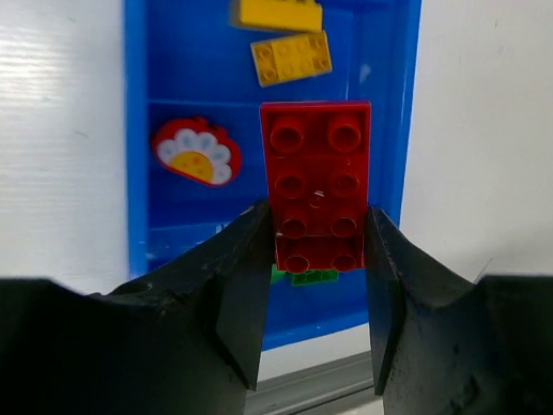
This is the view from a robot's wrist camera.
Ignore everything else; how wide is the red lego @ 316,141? 33 millimetres
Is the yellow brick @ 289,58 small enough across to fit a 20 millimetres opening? no
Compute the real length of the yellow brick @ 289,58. 63 millimetres
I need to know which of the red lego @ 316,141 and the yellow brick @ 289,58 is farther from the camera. the yellow brick
